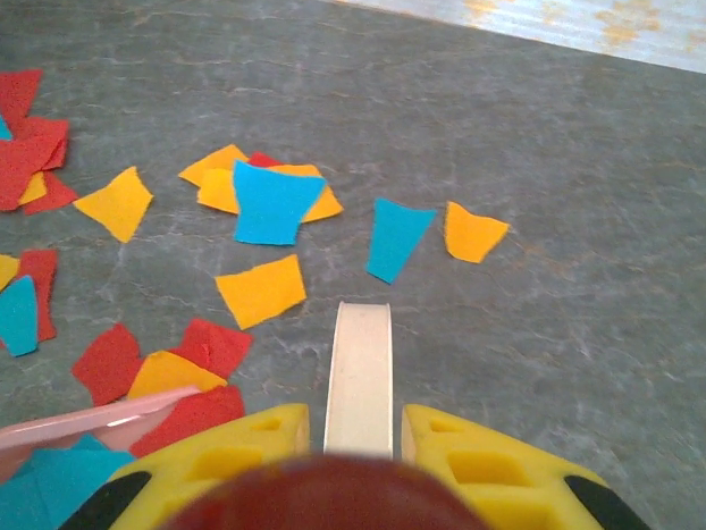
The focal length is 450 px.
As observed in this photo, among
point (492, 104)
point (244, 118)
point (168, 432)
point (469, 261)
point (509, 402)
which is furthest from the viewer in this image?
point (492, 104)

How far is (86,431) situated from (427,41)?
1.434 feet

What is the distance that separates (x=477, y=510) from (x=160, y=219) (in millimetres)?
317

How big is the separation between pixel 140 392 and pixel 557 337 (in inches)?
10.80

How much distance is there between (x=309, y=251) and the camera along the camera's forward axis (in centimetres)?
32.3

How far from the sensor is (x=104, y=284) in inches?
11.85

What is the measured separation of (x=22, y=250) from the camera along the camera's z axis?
12.14 inches

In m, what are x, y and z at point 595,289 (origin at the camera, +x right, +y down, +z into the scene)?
(0.179, 0.018, 0.325)

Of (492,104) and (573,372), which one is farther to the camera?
(492,104)

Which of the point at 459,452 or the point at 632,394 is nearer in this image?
the point at 459,452

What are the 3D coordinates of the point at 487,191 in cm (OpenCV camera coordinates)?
(11.0, -6.0, 36.0)

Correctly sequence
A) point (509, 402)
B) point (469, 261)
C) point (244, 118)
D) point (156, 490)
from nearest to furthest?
point (156, 490) → point (509, 402) → point (469, 261) → point (244, 118)

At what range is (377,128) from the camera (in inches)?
15.07

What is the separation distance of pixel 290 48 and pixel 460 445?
431mm

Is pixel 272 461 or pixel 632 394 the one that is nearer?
pixel 272 461

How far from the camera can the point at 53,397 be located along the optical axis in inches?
10.47

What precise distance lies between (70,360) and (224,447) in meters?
0.257

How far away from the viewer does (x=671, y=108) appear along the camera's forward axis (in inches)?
16.66

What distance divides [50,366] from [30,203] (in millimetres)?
130

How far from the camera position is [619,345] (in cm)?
30.5

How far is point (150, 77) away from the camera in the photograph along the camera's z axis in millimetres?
393

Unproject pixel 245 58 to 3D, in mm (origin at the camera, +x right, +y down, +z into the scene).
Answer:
(-101, -194, 413)

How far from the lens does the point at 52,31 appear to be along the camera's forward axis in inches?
16.26
